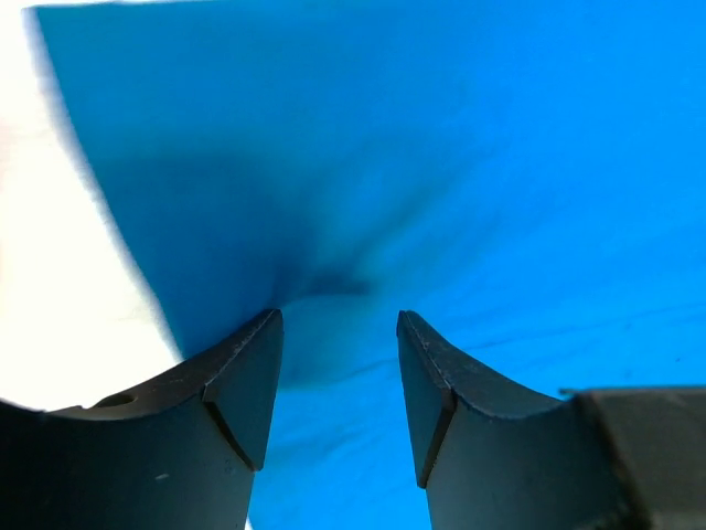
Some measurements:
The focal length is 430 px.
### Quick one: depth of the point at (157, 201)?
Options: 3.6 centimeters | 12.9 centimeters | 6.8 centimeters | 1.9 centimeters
12.9 centimeters

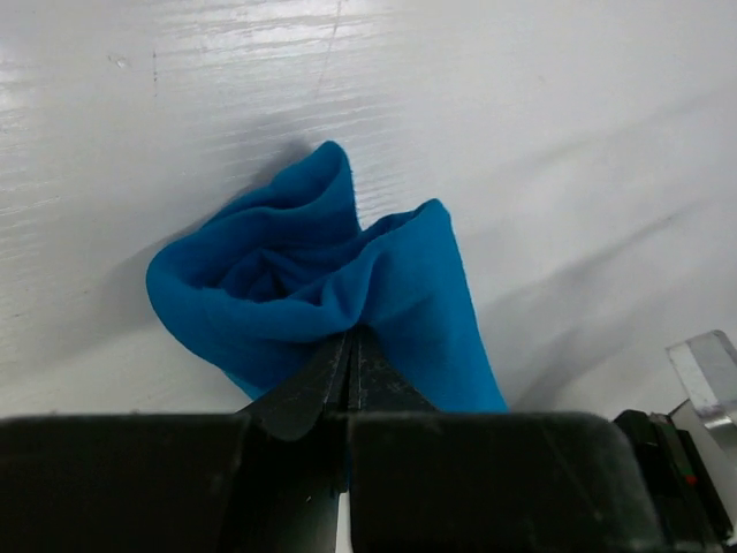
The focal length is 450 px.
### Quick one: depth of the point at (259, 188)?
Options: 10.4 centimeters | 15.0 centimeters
15.0 centimeters

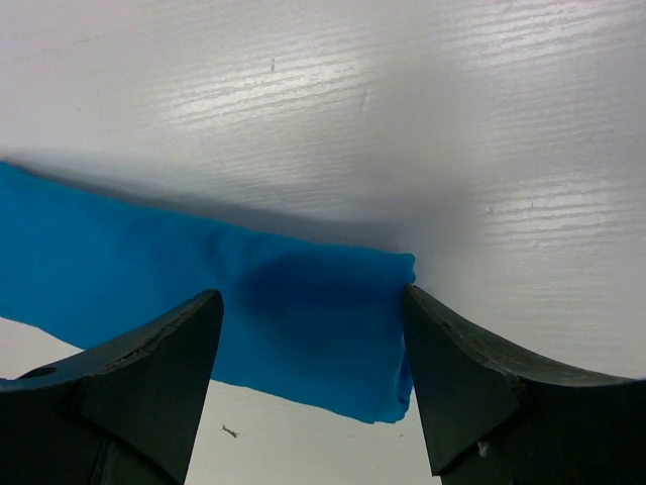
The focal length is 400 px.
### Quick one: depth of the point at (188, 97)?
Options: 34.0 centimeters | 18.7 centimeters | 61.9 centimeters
18.7 centimeters

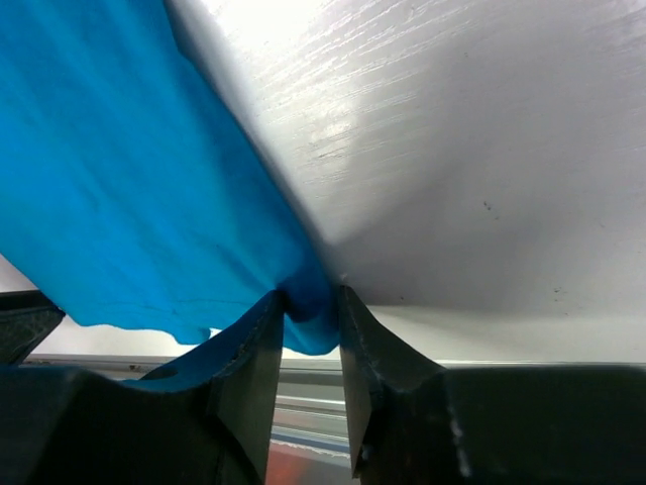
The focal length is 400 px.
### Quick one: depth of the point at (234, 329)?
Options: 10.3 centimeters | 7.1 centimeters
10.3 centimeters

